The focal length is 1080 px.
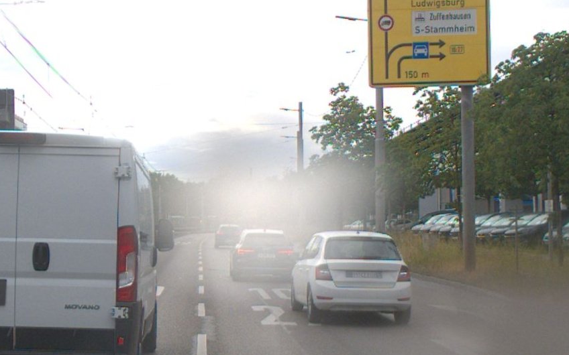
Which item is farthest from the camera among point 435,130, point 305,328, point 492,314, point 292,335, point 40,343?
point 435,130

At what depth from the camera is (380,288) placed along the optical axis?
16.7 m

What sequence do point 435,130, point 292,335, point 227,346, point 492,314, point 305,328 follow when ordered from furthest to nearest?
point 435,130 > point 492,314 > point 305,328 > point 292,335 > point 227,346

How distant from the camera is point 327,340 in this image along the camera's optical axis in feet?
47.3

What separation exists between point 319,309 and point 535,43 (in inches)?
461

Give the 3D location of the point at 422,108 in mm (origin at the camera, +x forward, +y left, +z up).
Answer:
(35149, -4362, 2078)

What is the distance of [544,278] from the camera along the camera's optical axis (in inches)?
948

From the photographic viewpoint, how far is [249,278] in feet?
96.4

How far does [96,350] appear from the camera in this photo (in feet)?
26.4

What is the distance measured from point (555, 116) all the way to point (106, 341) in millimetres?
18579

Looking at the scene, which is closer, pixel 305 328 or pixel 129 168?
pixel 129 168

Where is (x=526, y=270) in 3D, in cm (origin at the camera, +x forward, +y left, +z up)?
(2599, -565, -211)

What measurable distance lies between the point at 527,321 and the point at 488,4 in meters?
14.1

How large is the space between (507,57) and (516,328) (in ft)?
35.2

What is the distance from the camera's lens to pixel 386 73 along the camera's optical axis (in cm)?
3004

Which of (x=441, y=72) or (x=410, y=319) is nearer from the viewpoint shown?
(x=410, y=319)

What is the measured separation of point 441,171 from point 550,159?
8.35m

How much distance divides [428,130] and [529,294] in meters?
12.6

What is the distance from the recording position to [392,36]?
98.6 ft

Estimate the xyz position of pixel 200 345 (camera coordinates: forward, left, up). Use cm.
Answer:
(1335, 104, -200)

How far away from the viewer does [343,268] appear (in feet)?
55.0

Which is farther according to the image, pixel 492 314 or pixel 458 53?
pixel 458 53

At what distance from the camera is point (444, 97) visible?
1397 inches
